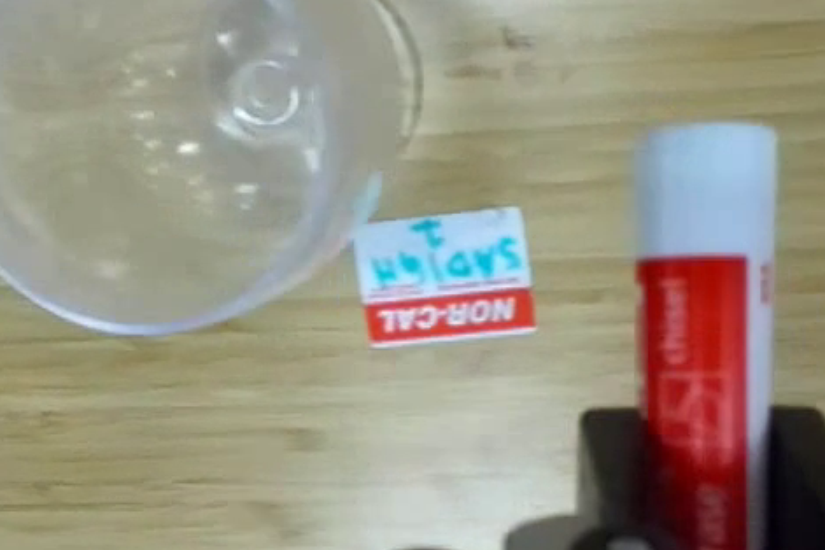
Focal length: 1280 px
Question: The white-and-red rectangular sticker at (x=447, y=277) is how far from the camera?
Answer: 15.0 inches

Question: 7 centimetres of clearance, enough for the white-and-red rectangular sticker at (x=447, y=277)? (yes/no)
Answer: Yes

